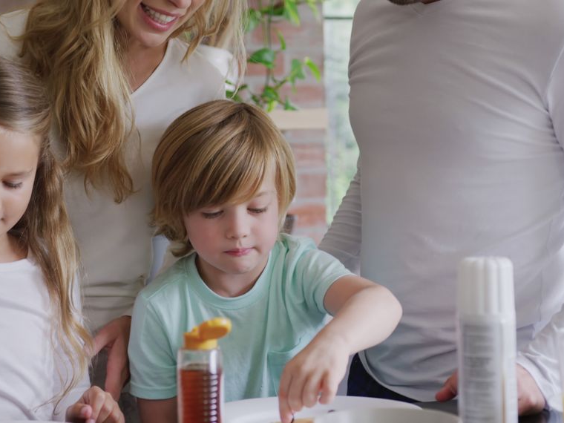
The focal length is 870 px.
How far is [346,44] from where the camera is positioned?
339cm

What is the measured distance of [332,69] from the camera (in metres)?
3.42

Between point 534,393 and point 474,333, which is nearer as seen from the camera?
point 474,333

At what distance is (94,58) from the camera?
1.39 meters

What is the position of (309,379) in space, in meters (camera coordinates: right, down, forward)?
(0.03, 0.18, 0.94)

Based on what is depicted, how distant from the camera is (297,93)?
118 inches

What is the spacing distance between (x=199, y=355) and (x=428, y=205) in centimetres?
56

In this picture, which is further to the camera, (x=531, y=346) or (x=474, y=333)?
(x=531, y=346)

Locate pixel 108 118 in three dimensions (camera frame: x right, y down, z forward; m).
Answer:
(-0.28, -0.15, 1.39)

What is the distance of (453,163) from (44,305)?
26.8 inches

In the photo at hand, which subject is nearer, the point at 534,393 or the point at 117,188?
the point at 534,393

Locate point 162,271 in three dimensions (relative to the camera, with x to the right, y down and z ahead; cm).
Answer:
(-19, 10, 141)

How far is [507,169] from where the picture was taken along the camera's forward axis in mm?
1258

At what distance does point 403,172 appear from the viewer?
53.2 inches

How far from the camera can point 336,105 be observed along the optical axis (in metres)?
3.44

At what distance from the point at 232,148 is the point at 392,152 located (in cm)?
25

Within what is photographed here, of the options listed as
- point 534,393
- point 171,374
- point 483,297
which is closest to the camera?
point 483,297

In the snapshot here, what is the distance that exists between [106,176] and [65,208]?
84mm

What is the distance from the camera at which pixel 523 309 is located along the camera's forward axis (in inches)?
51.2

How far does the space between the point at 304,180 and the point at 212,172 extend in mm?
1702

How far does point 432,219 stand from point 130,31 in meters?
0.57

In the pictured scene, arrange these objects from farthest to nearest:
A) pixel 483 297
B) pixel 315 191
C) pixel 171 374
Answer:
1. pixel 315 191
2. pixel 171 374
3. pixel 483 297

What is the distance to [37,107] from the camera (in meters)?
1.34
